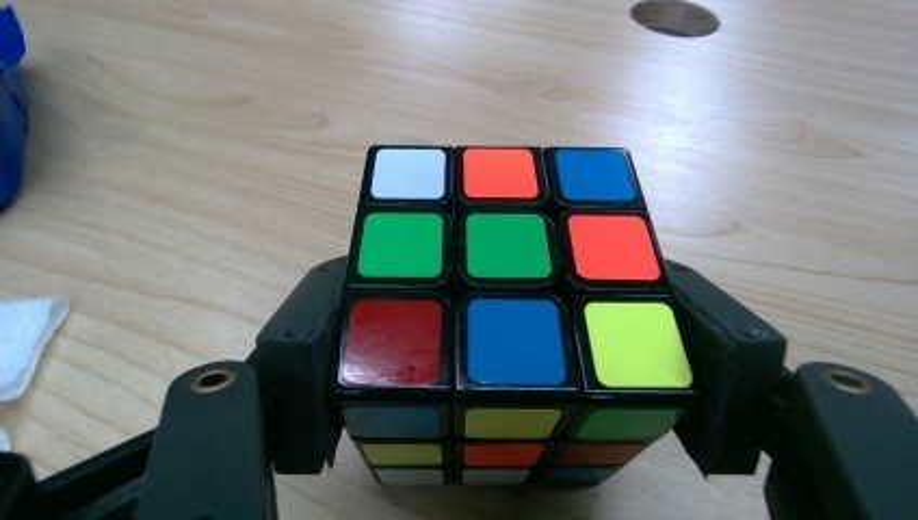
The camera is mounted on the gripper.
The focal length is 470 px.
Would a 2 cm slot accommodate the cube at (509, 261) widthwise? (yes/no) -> No
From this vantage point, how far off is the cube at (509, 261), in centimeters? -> 7.5
